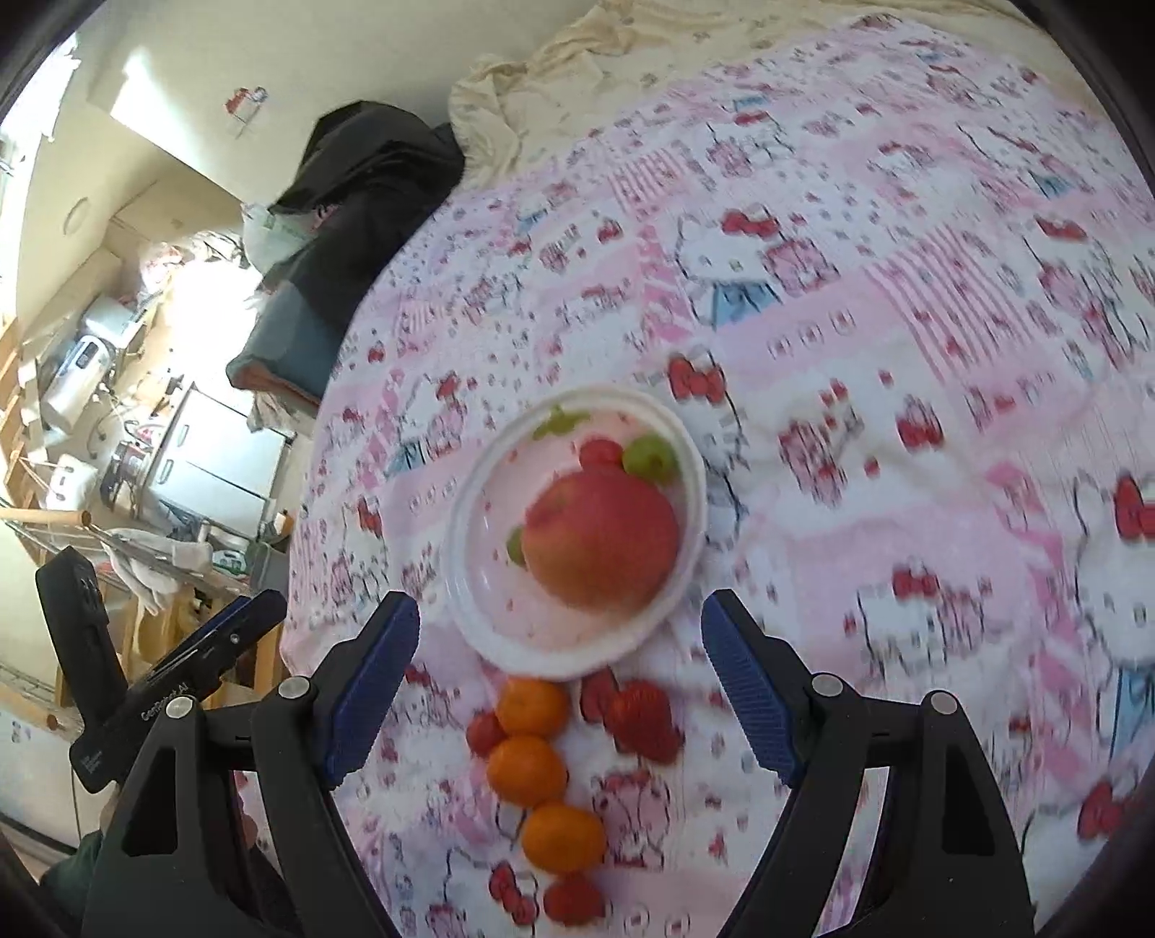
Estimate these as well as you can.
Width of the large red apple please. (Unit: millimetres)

Roughly 81mm.

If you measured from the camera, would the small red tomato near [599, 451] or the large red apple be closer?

Going with the large red apple.

